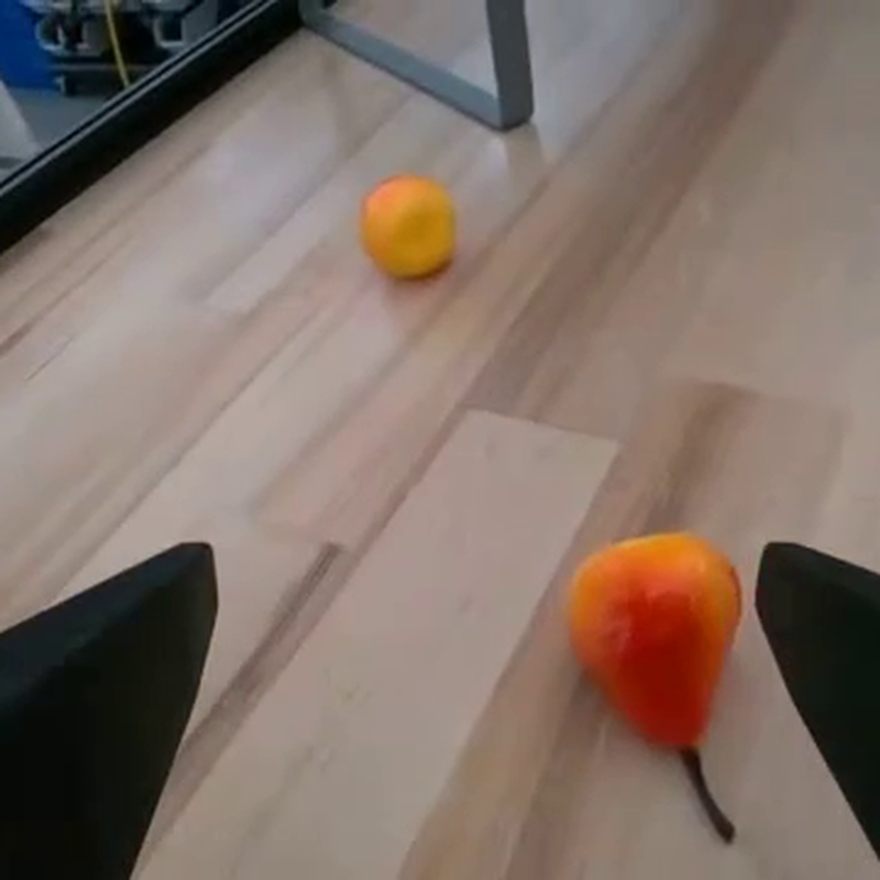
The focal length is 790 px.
Side offset from my fingertips to the small orange fruit near 407,209?
Answer:
Left: 1.5 centimeters
How far ahead of the fingertips is the small orange fruit near 407,209, measured along the gripper's pointing direction?
A) 15.1 centimeters
B) 27.3 centimeters
Answer:
A
